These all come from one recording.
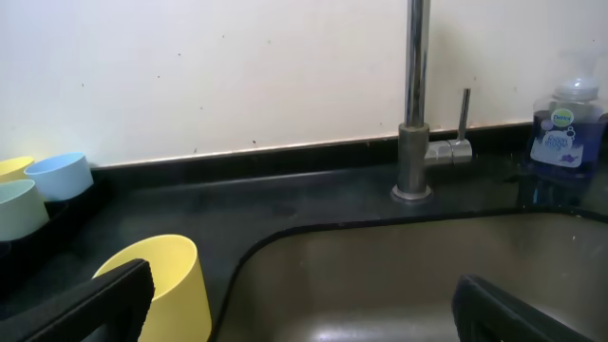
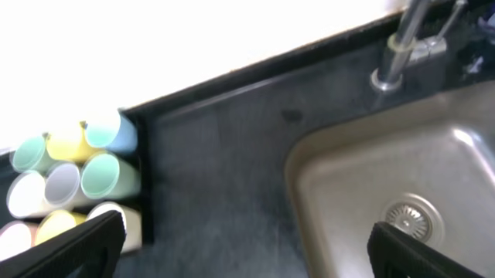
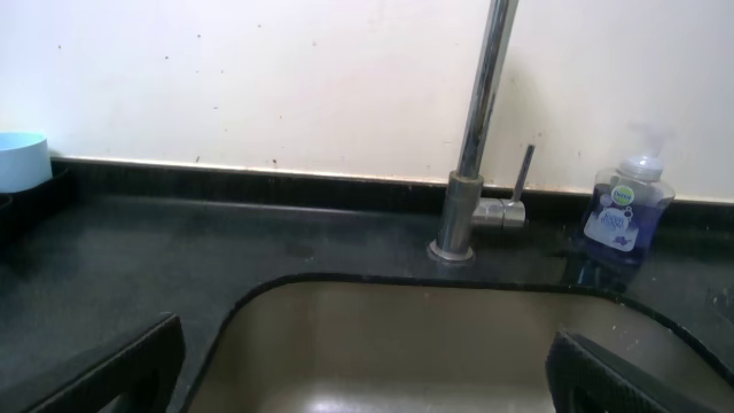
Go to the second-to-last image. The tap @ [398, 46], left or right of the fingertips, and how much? 20.0 cm right, roughly.
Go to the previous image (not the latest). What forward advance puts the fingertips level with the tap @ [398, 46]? About 33.1 cm along the axis.
